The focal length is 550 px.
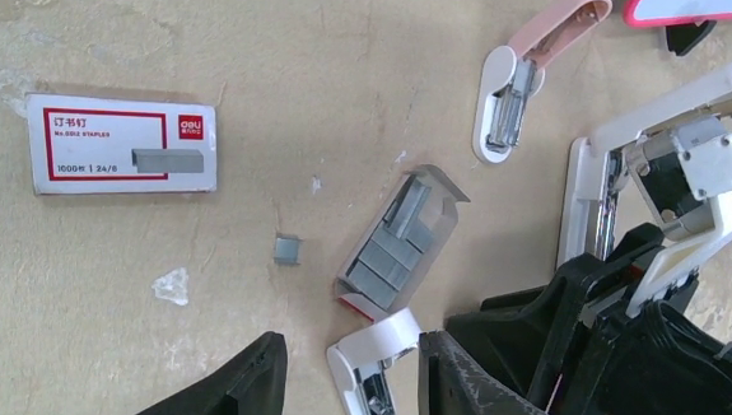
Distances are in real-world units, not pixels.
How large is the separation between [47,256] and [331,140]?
5.43 inches

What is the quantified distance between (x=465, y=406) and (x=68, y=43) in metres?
0.213

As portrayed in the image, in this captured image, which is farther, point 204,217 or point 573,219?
point 573,219

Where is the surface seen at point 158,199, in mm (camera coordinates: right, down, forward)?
(-91, -3, 244)

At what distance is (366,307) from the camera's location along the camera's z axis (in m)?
0.292

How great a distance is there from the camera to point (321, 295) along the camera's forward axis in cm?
28.8

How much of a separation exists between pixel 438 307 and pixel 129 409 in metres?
0.177

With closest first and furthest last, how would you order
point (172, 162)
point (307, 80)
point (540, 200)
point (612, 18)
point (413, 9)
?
point (172, 162)
point (307, 80)
point (413, 9)
point (540, 200)
point (612, 18)

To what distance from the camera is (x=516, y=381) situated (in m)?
0.270

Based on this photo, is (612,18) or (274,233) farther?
(612,18)

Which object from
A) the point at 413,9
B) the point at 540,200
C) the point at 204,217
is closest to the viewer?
the point at 204,217

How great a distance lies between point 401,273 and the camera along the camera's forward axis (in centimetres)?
30.6

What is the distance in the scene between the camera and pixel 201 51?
9.85 inches

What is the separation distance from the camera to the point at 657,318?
224mm

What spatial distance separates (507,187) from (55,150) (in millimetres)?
251

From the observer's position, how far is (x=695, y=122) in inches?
8.04

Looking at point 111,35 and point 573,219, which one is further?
point 573,219

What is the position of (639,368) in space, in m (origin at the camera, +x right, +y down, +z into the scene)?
(0.117, 0.068, 0.223)

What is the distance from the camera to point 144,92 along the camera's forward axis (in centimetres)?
23.9

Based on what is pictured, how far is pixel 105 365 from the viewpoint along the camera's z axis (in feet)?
0.774

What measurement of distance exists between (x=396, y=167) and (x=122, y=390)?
0.175m

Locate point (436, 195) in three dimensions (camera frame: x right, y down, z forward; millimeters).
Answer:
(40, -7, 313)

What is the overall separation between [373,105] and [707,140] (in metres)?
0.159
